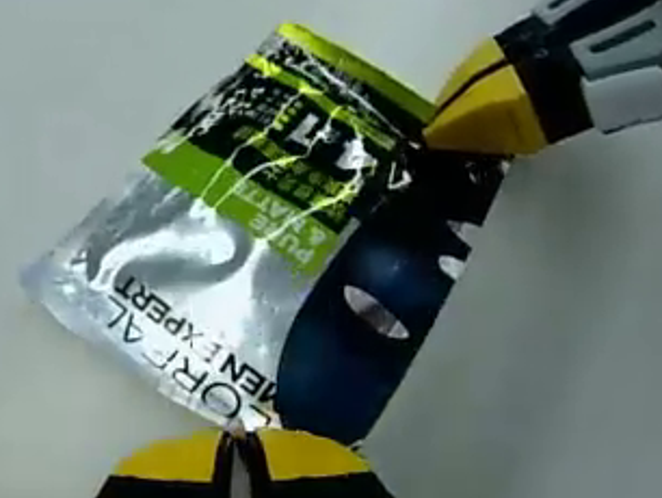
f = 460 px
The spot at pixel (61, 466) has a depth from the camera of 11 cm.
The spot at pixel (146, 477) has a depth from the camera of 8 cm.
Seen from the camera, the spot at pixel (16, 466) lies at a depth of 11 cm.
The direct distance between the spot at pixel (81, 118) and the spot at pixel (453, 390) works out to 17 cm.
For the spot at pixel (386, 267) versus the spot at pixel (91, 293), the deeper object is the spot at pixel (386, 267).
